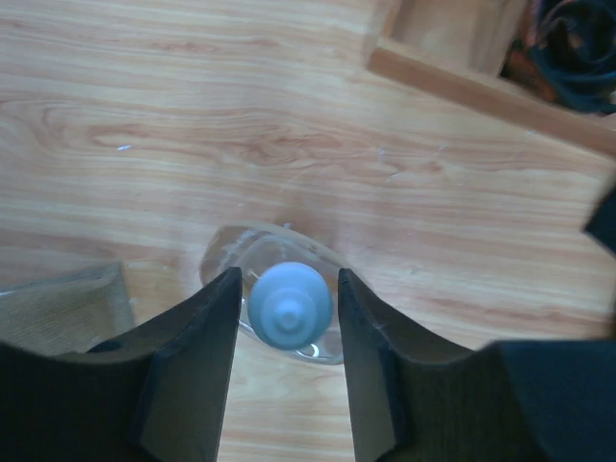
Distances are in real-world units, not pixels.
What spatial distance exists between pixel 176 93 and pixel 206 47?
4.6 cm

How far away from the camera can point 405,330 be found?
8.5 cm

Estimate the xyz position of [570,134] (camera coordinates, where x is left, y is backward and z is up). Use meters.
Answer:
(-0.207, -0.289, 0.074)

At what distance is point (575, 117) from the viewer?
0.262 meters

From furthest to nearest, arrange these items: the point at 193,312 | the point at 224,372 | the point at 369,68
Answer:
the point at 369,68, the point at 224,372, the point at 193,312

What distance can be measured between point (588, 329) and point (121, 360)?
14.58 inches

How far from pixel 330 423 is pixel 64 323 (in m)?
0.216

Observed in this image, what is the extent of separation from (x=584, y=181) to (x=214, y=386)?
13.35 inches

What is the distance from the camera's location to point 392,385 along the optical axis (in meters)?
0.060

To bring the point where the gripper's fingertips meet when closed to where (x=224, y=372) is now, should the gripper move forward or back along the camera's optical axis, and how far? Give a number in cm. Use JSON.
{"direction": "back", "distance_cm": 2.9}

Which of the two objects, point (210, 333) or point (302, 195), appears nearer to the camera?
point (210, 333)

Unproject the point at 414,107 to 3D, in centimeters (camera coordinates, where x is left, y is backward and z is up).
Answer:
(-9.0, -30.9, 10.0)

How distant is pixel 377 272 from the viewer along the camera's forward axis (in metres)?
0.310

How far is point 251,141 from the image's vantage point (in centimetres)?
30.9

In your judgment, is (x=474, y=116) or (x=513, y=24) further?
(x=474, y=116)

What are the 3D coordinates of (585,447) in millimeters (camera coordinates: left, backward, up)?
(-22, -29, -17)

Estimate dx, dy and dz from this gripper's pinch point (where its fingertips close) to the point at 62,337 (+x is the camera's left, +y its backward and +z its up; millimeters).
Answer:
(143, -78, -47)

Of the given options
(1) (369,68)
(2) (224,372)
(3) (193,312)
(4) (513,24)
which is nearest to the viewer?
(3) (193,312)

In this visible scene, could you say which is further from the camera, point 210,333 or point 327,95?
point 327,95

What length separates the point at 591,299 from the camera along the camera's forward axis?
0.309 m

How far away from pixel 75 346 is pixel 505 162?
1.139 ft

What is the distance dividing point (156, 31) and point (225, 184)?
14.0cm

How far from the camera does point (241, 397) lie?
31.1 centimetres

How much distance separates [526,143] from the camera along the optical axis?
0.309 meters

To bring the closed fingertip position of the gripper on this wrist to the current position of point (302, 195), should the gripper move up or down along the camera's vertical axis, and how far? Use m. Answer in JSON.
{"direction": "up", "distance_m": 0.046}

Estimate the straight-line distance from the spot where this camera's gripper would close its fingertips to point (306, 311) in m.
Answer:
0.018

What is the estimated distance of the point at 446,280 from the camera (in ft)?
1.016
